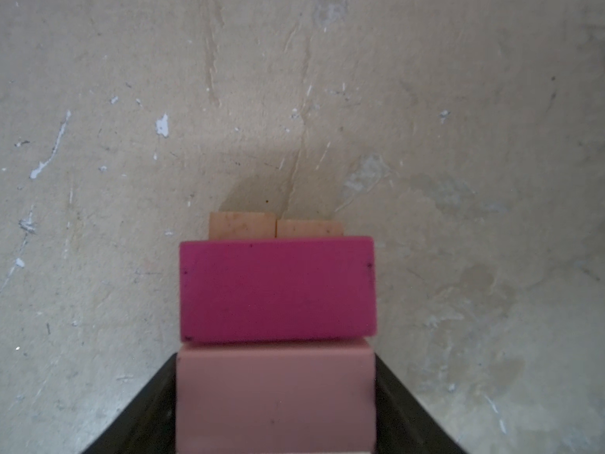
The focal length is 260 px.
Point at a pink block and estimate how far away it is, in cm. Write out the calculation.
Pixel: (263, 397)
Edges: (176, 398), (374, 395)
Apparent size = sqrt((374 - 176)^2 + (398 - 395)^2) = 198 px
Physical size ≈ 5.9 cm
Depth = focal length * physical size / apparent size = 260 * 5.9 / 198 = 7.7 cm
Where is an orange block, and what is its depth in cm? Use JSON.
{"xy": [232, 225], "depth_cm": 9.6}
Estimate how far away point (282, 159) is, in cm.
11.2
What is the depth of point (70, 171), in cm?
11.0
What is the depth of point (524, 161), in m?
0.113
